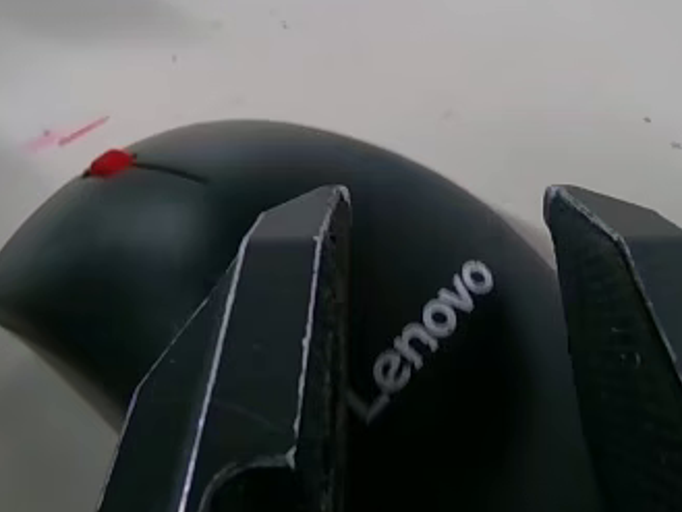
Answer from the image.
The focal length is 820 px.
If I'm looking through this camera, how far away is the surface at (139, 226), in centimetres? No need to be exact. 12 cm or so.
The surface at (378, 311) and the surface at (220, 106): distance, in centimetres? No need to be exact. Roughly 10 cm.
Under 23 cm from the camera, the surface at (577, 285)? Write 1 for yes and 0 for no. 1
